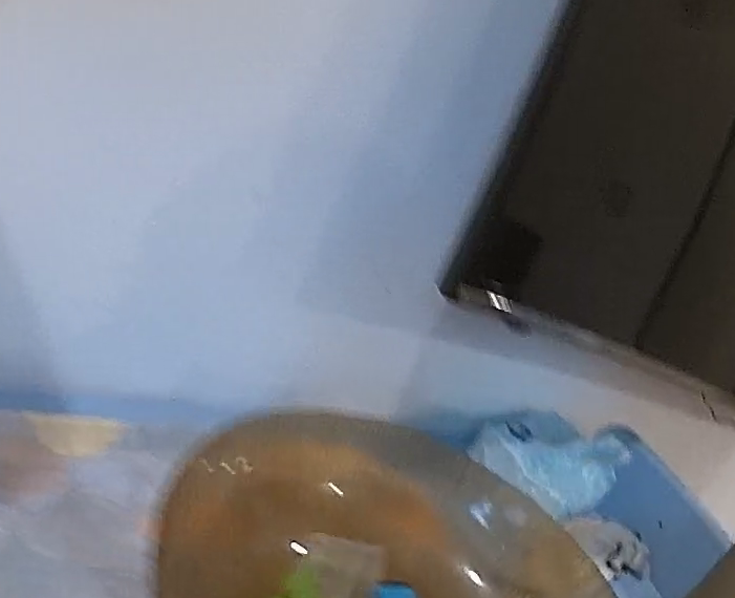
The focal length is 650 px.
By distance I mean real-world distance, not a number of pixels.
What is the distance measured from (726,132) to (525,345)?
25.9cm

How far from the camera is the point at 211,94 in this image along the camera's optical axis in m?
0.34

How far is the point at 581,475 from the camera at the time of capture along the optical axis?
516 mm

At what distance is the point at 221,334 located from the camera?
415 millimetres

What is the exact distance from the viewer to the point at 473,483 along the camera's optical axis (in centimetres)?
37.4

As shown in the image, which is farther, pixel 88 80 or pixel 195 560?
pixel 88 80

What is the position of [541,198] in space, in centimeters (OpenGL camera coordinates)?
(9.7, 5.8, -34.6)

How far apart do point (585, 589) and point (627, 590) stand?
185 mm

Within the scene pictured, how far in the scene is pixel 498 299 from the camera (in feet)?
1.20

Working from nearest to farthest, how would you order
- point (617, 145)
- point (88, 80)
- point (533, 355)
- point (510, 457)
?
point (88, 80) → point (617, 145) → point (510, 457) → point (533, 355)

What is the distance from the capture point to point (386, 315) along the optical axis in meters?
0.47

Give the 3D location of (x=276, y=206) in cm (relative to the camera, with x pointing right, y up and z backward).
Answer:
(-5.4, 5.8, -39.1)

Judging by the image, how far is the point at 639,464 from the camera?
554mm

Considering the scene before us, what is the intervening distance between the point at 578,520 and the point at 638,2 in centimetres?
37.9

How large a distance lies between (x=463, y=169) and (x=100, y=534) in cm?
32.6

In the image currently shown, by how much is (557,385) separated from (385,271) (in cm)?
24.8

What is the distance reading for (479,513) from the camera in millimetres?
371

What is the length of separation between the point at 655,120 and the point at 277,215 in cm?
24.3

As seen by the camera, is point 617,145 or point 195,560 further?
point 617,145

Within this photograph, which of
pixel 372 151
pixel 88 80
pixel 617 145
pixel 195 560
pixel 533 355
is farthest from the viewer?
pixel 533 355

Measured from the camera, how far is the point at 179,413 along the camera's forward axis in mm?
427

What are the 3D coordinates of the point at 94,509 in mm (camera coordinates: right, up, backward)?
(-137, -104, -292)

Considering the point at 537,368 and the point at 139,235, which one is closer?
the point at 139,235
